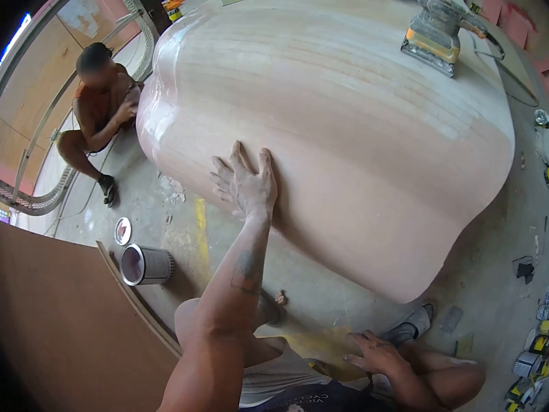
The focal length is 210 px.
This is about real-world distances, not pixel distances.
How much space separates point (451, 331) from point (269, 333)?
0.77 metres

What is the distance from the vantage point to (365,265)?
1.238ft

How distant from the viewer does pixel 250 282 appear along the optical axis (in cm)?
30.4

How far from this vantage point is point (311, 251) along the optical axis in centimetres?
42.7

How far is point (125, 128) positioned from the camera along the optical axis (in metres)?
1.14

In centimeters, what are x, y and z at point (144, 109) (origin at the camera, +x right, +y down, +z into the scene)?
(-44.9, -32.0, 56.4)

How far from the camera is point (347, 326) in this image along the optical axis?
0.64m

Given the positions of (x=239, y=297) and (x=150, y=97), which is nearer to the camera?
(x=239, y=297)

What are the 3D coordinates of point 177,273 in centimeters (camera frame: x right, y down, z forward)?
(-42.5, 28.7, 80.9)

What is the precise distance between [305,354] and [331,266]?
48.0 centimetres

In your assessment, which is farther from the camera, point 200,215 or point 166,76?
point 200,215

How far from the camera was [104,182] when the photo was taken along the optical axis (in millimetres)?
942

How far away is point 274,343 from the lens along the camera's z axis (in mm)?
416

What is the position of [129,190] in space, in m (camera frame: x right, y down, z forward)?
(-0.821, -0.080, 0.977)

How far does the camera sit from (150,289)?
2.643 feet

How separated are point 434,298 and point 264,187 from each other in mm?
847

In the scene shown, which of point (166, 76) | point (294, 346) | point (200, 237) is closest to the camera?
point (166, 76)

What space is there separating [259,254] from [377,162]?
0.25 meters

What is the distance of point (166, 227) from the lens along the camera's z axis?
0.87 meters

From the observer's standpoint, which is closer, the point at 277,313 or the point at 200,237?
the point at 277,313

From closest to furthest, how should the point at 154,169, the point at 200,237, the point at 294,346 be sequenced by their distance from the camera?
the point at 294,346, the point at 200,237, the point at 154,169

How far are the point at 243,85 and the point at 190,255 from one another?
2.286 ft

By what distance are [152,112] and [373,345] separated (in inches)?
34.05
